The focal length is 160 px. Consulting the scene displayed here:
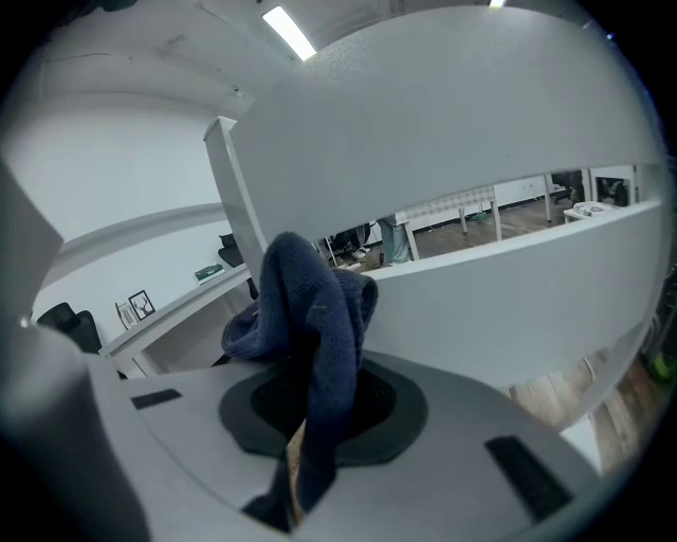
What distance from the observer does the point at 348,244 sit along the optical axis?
2.73 meters

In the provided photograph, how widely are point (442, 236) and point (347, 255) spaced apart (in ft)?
5.11

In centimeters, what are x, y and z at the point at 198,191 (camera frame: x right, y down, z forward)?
(-132.6, -78.4, 120.9)

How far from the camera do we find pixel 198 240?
4.137 feet

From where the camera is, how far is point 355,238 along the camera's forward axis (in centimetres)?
267.9

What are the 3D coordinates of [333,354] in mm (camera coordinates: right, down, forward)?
(0, 33, 60)

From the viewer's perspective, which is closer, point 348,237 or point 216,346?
point 216,346

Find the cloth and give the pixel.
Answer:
[317, 306]

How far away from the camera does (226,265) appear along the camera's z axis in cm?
143.5

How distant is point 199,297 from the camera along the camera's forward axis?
0.45m

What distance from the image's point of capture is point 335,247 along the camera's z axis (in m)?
2.71

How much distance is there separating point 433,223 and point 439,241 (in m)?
0.85

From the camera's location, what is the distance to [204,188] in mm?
1270

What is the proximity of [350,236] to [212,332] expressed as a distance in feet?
7.62

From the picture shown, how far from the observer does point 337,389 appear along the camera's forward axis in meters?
0.06

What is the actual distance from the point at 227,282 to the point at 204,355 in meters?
1.13

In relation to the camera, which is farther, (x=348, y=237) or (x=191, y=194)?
(x=348, y=237)

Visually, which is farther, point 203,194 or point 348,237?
point 348,237
